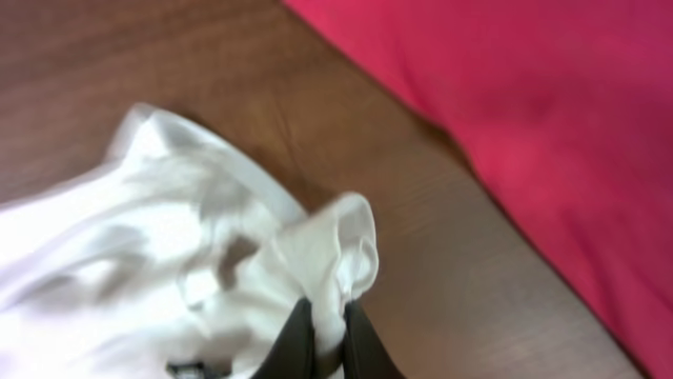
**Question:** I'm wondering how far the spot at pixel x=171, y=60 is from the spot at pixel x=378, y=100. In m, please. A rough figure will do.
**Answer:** 0.11 metres

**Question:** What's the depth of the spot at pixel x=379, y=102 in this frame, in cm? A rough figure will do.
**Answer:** 19 centimetres

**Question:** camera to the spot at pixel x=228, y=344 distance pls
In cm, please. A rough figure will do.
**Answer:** 17 centimetres

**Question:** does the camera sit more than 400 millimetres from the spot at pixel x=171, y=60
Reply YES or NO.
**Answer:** NO

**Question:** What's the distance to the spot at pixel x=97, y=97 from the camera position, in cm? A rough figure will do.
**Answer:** 18 centimetres

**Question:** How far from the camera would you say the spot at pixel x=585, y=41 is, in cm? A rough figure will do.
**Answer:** 20 centimetres

